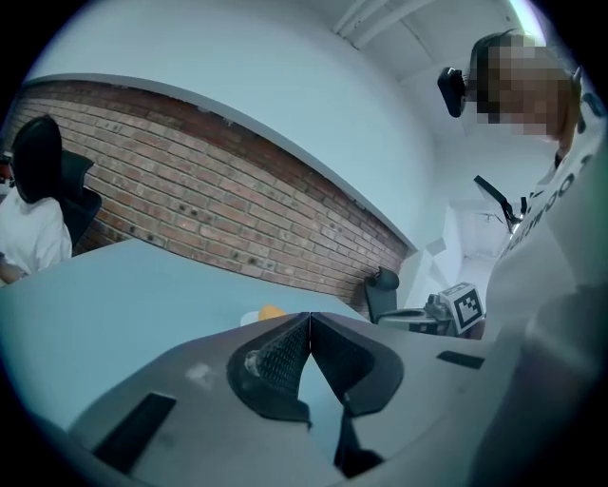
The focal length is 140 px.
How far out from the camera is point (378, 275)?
1065 millimetres

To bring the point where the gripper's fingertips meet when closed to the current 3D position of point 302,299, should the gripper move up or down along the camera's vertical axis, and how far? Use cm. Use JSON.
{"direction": "down", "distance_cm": 23.2}

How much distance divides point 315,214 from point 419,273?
136.1cm

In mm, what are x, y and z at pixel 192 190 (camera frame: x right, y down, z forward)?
(-520, -241, 529)

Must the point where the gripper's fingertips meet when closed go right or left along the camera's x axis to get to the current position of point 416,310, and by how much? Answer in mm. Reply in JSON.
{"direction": "right", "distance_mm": 210}

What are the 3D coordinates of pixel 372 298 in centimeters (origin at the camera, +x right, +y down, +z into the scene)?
(49.4, 41.0, 98.7)

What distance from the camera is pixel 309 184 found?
793 mm

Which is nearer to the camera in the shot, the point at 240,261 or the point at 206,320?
the point at 206,320

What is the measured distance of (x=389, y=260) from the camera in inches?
51.93

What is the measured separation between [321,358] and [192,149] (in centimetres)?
85.1

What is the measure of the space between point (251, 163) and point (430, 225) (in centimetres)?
197.8

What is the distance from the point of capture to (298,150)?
625 millimetres

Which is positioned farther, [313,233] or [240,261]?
[313,233]

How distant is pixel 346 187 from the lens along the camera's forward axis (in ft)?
2.66

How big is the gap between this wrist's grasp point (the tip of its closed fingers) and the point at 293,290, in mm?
709

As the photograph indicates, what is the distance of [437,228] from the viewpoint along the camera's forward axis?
1300 mm

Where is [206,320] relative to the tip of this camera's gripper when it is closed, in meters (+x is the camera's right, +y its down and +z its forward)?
(-0.254, 0.134, 0.176)

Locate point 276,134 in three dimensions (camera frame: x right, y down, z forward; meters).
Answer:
(-0.136, -0.493, 0.550)

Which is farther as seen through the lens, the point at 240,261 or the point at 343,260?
the point at 343,260

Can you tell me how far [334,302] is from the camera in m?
0.84

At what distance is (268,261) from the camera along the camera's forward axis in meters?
0.75

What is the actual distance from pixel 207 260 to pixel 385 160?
127.4cm

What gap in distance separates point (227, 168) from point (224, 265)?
470 millimetres

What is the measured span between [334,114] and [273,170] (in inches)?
19.07

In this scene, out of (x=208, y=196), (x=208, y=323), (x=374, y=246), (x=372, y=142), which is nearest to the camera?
(x=208, y=323)

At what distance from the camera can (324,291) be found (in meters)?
0.97

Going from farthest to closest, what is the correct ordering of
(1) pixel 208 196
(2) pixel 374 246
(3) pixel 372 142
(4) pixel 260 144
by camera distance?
(2) pixel 374 246
(3) pixel 372 142
(4) pixel 260 144
(1) pixel 208 196
